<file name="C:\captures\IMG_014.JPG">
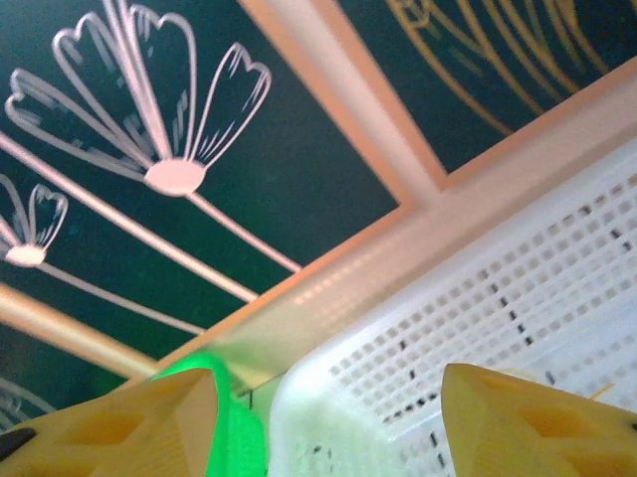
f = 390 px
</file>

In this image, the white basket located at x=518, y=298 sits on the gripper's right.
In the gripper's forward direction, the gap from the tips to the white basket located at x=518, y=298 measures 16.0 cm.
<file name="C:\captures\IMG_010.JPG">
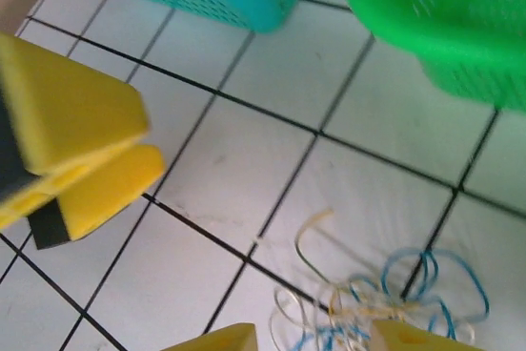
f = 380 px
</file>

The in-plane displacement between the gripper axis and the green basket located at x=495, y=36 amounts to 6.9 cm right and 6.5 cm up.
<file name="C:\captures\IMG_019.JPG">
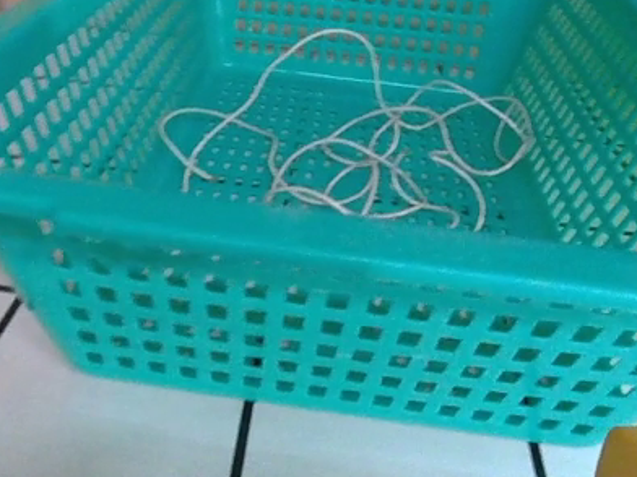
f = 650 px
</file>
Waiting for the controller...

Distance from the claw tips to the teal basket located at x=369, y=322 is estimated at 8.1 cm.
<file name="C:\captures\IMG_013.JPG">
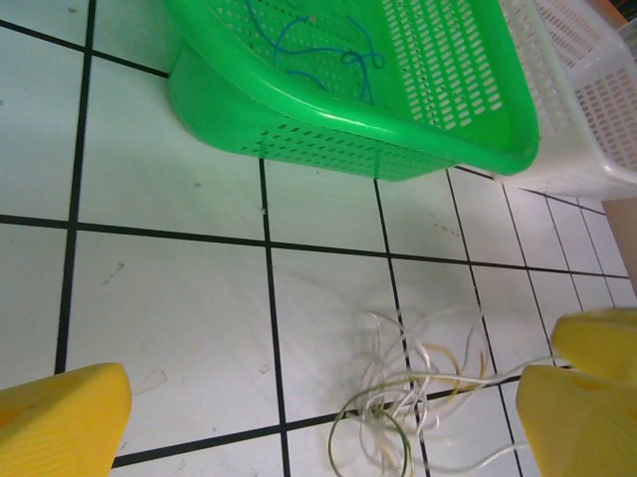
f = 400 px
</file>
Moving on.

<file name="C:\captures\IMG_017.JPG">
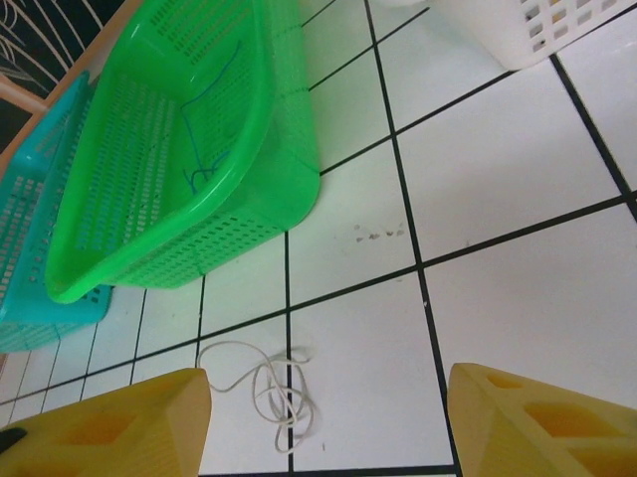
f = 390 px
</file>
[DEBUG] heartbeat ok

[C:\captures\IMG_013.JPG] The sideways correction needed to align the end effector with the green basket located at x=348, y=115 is 1.1 cm right.
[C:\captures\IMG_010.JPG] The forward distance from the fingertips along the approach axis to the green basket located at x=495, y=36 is 8.5 cm.
